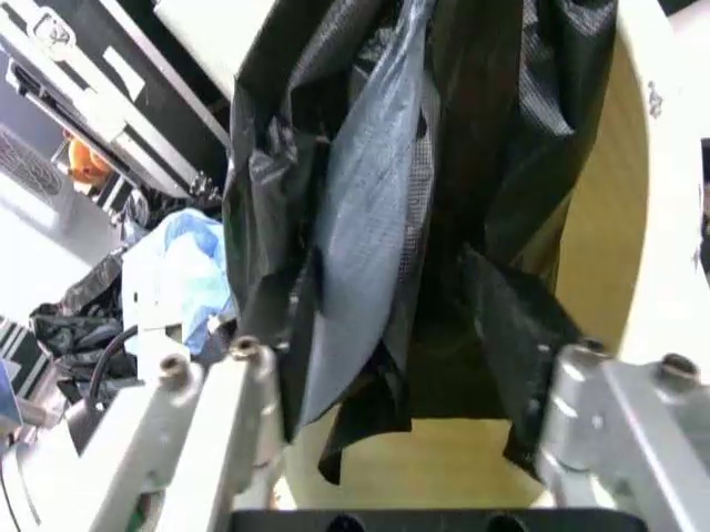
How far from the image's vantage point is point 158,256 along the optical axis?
29.79 inches

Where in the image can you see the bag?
[378, 221]

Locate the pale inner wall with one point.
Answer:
(620, 212)
